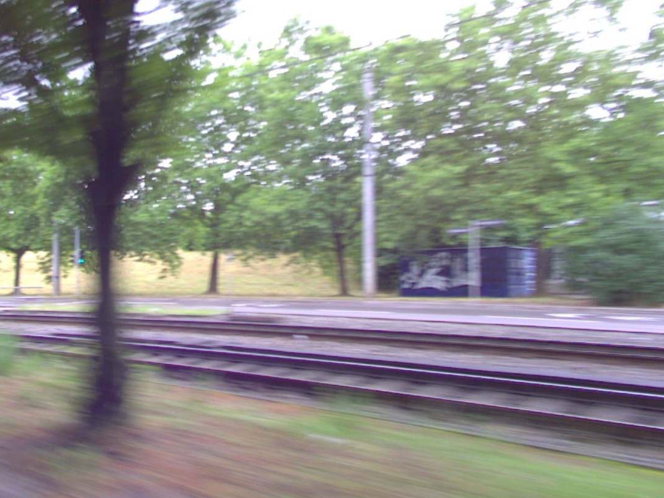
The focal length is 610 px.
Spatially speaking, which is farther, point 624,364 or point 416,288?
point 416,288

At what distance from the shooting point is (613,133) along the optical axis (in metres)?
25.9

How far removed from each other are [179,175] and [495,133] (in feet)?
54.7

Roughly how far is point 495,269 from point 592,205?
7.91 meters

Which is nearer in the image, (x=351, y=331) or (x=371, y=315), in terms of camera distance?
(x=351, y=331)

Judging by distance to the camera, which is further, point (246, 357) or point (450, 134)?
point (450, 134)

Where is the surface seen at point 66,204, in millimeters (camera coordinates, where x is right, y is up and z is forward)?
(-16689, 2763, 36533)

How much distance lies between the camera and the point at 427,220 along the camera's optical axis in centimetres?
2727

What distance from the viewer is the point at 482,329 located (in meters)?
14.5

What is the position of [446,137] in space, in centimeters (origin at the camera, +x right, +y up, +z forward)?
(451, 442, 2644)

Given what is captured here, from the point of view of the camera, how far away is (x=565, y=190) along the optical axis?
25.0 m

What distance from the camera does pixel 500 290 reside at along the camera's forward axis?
32637 millimetres

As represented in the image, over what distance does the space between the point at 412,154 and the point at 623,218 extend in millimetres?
9387

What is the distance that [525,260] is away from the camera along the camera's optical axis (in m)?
33.9

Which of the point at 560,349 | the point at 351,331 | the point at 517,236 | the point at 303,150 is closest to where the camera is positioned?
the point at 560,349

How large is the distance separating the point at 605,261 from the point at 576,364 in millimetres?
13617

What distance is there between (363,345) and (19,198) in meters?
37.3

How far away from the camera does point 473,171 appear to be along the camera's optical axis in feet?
87.0

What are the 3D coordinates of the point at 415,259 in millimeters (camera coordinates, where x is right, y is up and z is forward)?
(4486, -610, 35380)

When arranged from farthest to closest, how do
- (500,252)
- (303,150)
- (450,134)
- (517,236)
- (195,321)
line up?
(517,236) > (500,252) > (303,150) > (450,134) > (195,321)

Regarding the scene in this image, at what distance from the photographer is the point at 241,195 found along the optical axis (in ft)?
114

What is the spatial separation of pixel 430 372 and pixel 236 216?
24960 millimetres

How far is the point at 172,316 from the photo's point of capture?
19.5 metres
